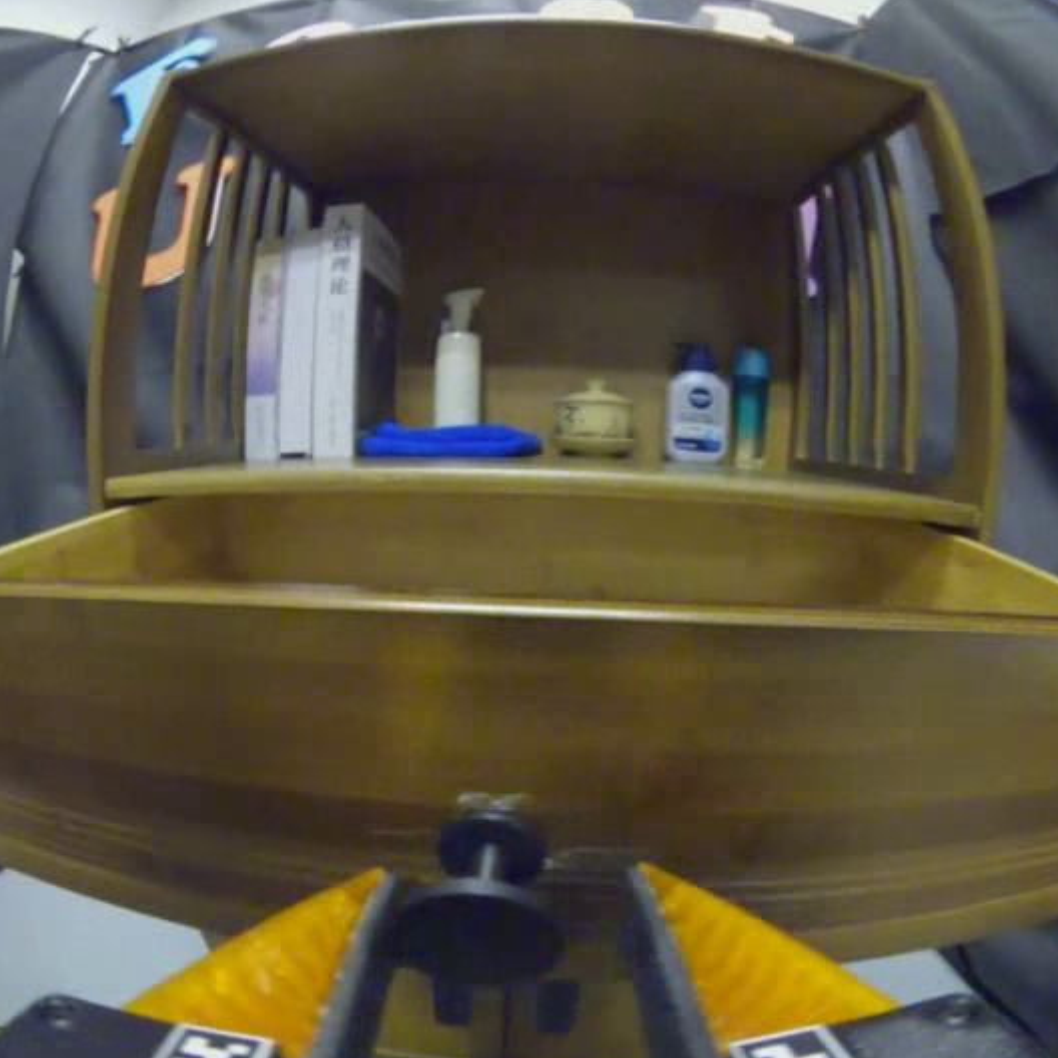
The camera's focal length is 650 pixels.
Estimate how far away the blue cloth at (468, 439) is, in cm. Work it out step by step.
True size ≈ 14.4 cm
Opposite edges: (363, 439), (538, 439)
Size in the image = 538 - 363 = 175 px
Distance from the camera = focal length * true size / size in the image = 650 * 14.4 / 175 = 53.5 cm
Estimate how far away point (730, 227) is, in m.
0.538
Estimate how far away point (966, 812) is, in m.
0.146
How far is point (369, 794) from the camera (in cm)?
14.9
